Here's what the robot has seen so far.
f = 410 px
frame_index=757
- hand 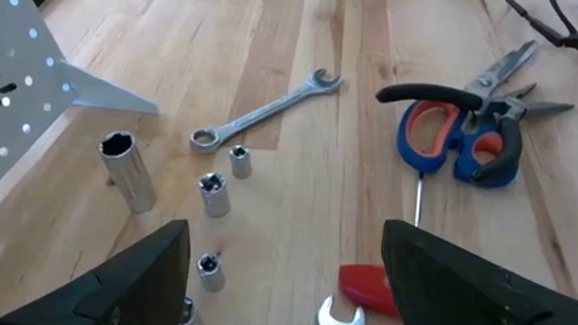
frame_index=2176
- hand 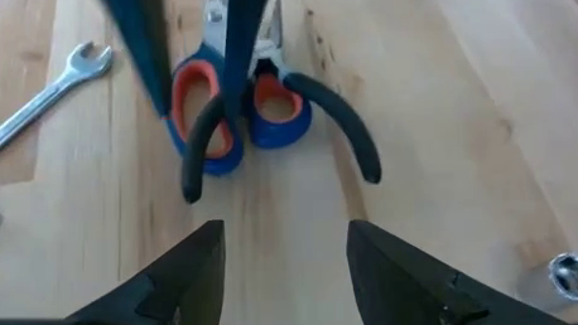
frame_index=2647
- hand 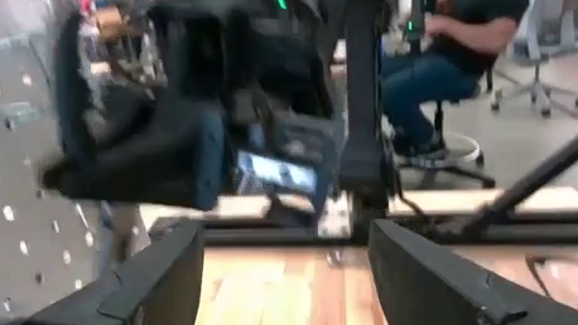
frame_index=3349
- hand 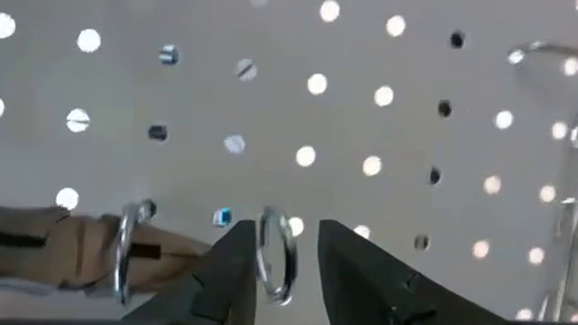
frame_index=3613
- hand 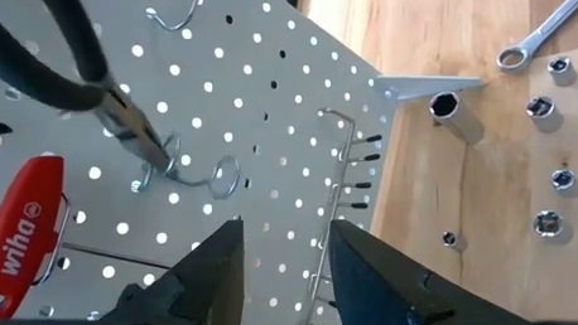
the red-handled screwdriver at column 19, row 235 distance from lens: 6.6 in
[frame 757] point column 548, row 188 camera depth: 10.9 in
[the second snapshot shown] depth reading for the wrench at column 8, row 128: 8.9 in
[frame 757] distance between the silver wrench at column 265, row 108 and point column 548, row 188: 7.9 in
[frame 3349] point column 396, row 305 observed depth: 2.5 in
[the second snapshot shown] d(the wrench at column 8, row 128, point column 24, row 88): 1.3 in
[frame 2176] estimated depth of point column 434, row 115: 9.4 in
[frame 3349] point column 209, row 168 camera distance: 7.6 in
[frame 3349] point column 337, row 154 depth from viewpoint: 8.2 in
